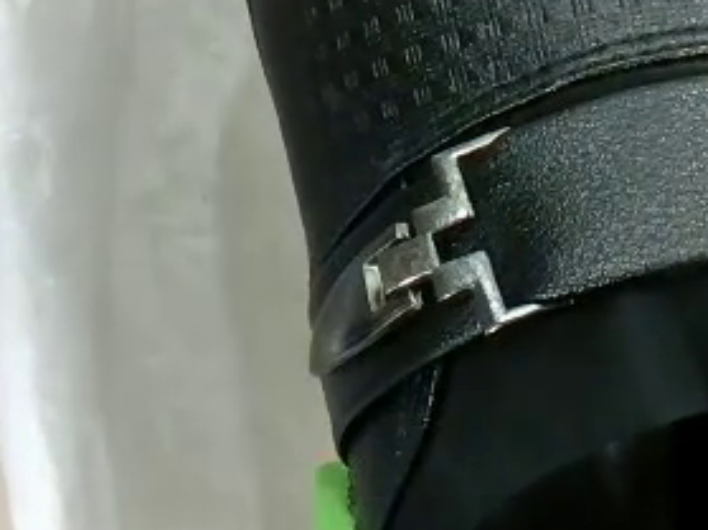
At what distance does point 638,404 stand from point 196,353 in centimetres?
17.9

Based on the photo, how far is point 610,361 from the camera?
98mm

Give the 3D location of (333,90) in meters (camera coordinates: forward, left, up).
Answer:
(0.123, 0.003, 0.024)

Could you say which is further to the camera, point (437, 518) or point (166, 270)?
point (166, 270)

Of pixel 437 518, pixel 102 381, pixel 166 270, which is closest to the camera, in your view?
pixel 437 518

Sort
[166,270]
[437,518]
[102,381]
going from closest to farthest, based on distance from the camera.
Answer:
[437,518], [102,381], [166,270]

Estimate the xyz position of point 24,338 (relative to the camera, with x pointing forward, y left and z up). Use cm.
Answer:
(17.4, 6.5, -1.5)

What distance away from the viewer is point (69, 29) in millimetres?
174

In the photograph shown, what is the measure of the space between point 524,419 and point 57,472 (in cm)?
11.6

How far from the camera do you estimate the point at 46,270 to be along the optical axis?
177 mm

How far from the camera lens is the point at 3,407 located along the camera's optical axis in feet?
0.59

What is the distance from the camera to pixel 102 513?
19.4cm

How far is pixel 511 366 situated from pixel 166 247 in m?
0.15

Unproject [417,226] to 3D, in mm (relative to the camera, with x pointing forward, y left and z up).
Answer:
(112, -8, 5)

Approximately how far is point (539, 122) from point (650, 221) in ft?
0.06

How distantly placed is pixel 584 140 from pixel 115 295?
135mm

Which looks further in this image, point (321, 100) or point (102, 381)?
point (102, 381)

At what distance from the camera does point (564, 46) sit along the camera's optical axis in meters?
0.10

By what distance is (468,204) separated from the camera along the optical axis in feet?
0.35

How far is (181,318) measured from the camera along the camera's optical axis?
0.25 meters

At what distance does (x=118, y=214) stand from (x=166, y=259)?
4.0 centimetres

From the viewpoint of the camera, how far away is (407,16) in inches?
4.50

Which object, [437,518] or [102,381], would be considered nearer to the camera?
[437,518]
